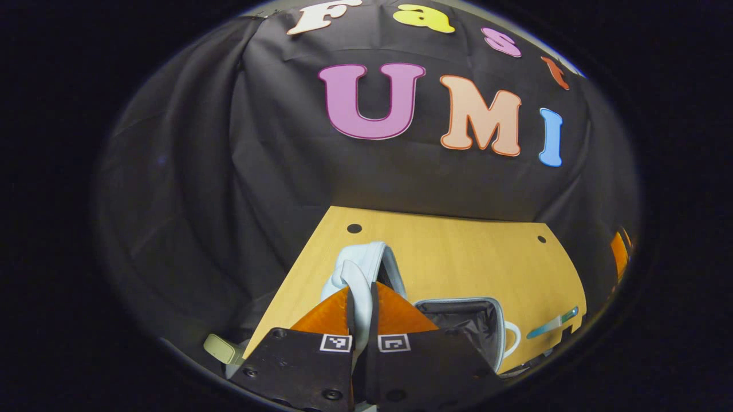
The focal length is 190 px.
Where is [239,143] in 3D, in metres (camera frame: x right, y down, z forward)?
(-0.501, -0.296, 0.552)

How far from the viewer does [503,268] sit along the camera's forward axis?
44.7 centimetres

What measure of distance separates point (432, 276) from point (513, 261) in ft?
1.08

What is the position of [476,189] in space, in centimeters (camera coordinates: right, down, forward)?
(41.1, -8.6, 59.7)

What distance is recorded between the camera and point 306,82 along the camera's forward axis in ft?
1.41

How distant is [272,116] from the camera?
0.52 m

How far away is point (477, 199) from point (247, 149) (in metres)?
0.94

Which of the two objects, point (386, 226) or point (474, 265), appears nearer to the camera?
point (474, 265)

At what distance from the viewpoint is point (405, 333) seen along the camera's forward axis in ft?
0.24

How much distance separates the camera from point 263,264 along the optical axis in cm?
77.8

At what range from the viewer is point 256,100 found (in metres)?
0.47

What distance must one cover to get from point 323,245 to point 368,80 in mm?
601

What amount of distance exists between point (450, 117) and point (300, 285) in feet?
2.29

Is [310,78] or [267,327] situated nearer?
[267,327]

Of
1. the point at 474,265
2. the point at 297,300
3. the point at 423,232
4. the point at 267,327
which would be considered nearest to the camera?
the point at 267,327

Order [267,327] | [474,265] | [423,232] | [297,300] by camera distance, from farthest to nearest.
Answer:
[423,232] → [474,265] → [297,300] → [267,327]

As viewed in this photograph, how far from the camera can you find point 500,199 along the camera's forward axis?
1.976 ft

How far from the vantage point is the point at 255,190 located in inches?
26.91

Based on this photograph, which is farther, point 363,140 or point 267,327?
point 363,140

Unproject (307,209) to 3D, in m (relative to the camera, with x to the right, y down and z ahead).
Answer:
(-0.261, -0.001, 0.783)

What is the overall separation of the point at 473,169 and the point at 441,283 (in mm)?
437

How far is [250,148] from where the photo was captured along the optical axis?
0.58m

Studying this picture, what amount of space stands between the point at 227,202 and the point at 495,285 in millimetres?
996
